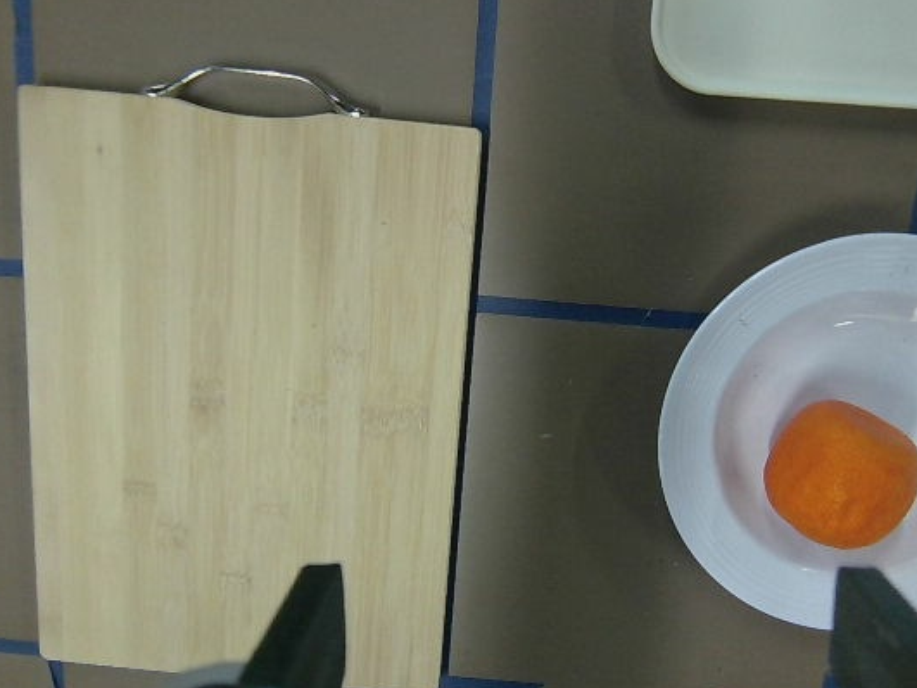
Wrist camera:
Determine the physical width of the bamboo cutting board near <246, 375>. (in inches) 9.5 in, roughly.
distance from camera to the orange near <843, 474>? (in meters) I'd estimate 0.397 m.
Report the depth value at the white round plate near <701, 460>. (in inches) Somewhere near 17.2 in.
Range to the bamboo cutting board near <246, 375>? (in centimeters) It's roughly 44.7 cm from the lens.
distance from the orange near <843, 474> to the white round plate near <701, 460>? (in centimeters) It comes to 7.2 cm.
